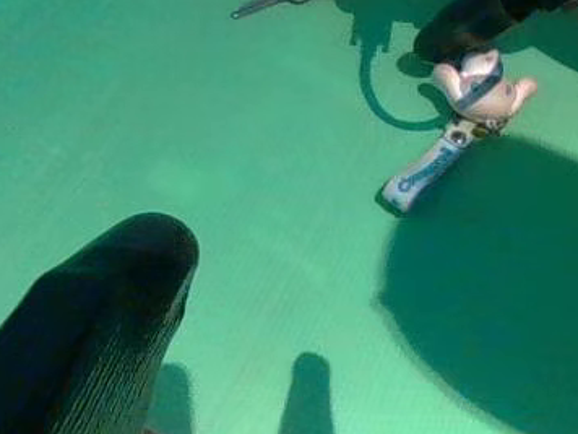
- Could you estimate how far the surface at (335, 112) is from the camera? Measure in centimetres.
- 32.4 cm
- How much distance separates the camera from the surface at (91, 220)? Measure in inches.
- 11.3 in
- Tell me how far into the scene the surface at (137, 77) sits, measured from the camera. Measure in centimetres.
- 32.8 cm
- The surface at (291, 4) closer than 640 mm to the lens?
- Yes
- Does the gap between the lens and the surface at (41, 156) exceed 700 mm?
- No
